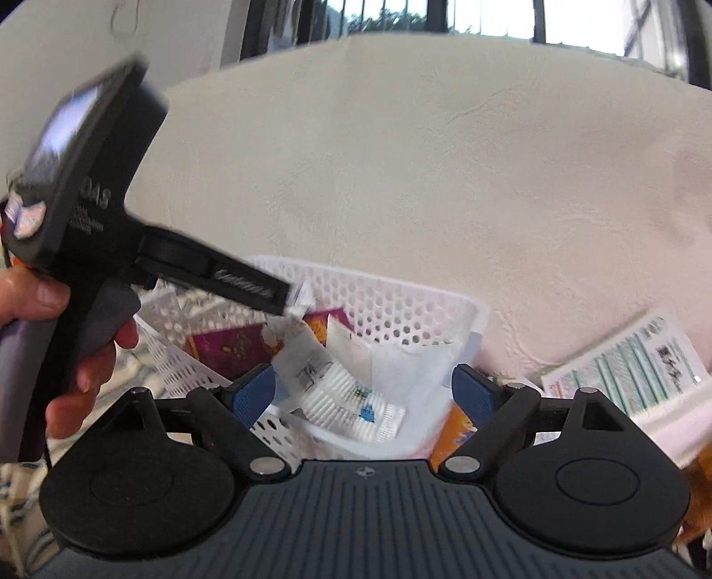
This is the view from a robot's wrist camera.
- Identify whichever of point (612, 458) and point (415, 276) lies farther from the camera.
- Point (415, 276).
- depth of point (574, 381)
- 12.4 in.
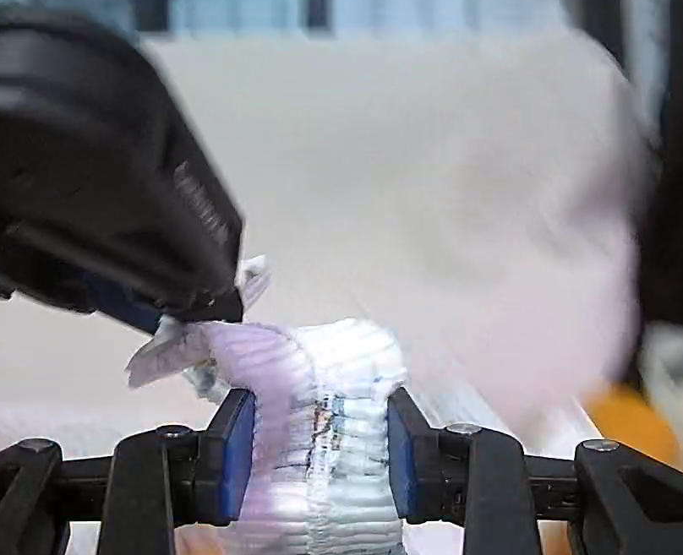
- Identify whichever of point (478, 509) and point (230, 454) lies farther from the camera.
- Point (230, 454).
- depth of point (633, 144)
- 20.0 in.
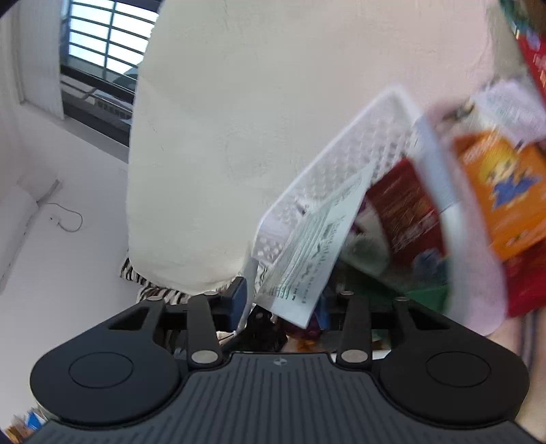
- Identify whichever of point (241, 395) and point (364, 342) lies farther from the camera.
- Point (364, 342).
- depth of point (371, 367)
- 2.2 in.
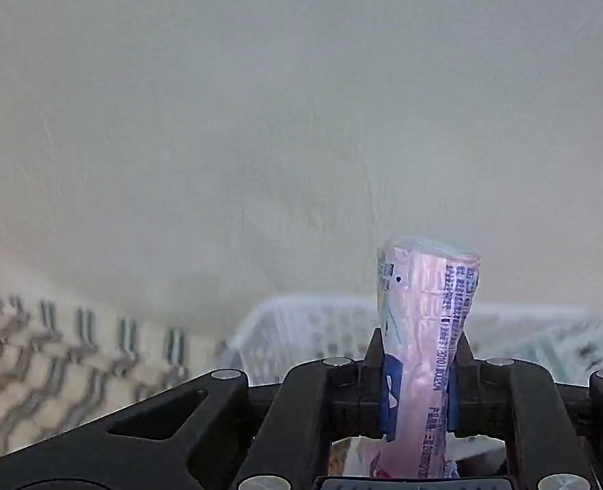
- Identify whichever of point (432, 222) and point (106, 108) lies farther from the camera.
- Point (106, 108).
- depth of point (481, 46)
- 15.2 in.
